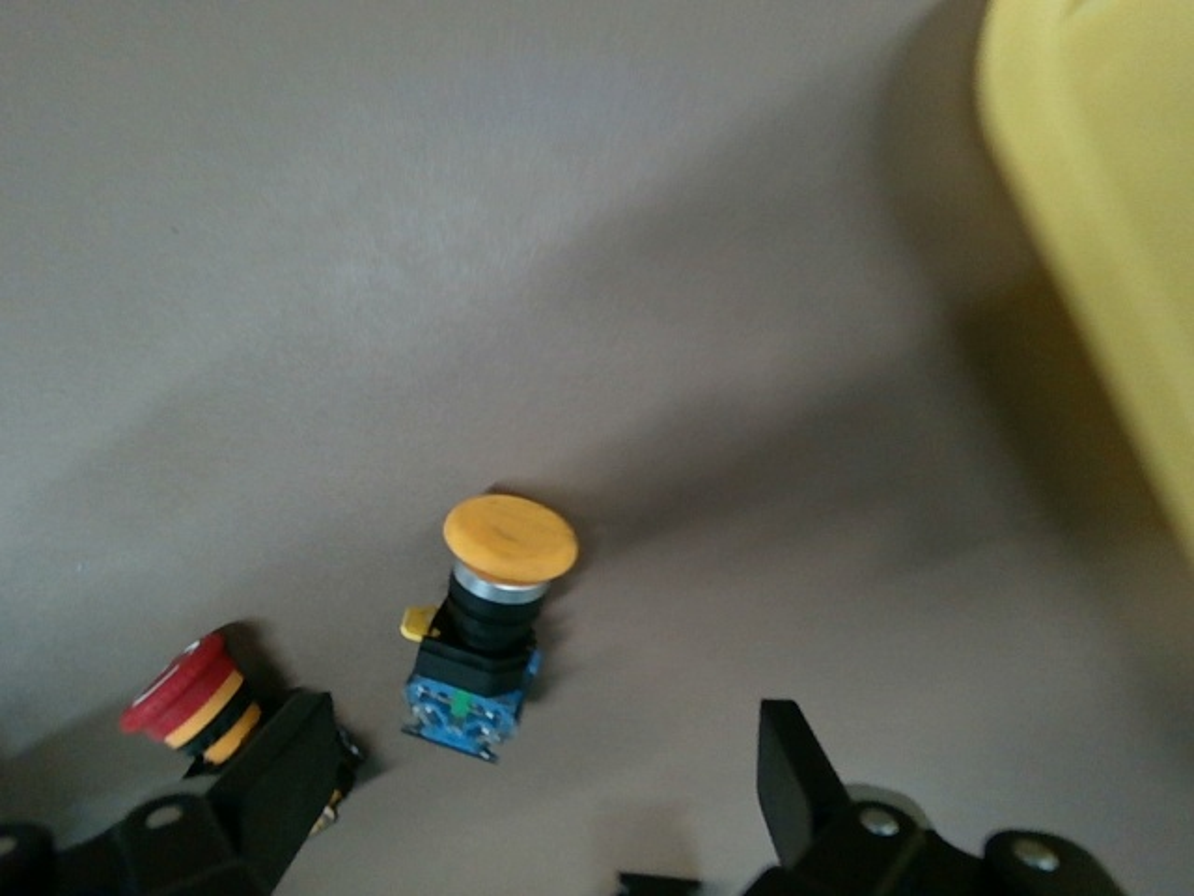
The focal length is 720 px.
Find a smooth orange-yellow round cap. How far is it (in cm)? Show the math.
Location: (515, 542)
Opposite edges: (444, 539), (575, 539)
Size in the image = 575 - 444 = 131 px
Actual size ~ 3.8 cm
Distance = focal length * actual size / size in the image = 720 * 3.8 / 131 = 20.9 cm
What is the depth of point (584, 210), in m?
0.198
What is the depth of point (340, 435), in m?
0.228
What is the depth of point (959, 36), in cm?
17.3
